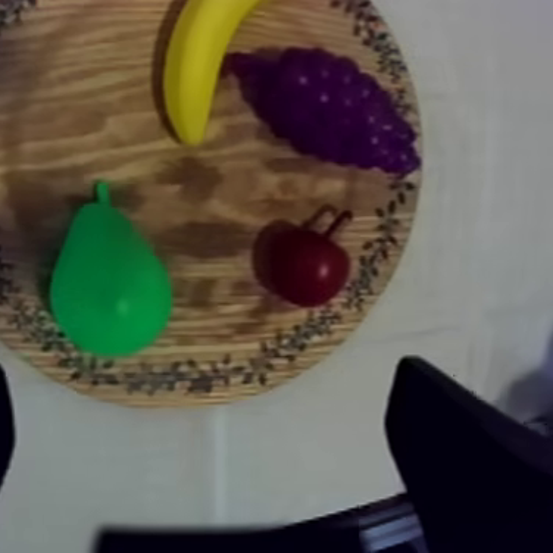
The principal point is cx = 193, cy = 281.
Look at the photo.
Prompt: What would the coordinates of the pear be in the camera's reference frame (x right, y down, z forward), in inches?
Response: -1.8, 0.1, 12.0

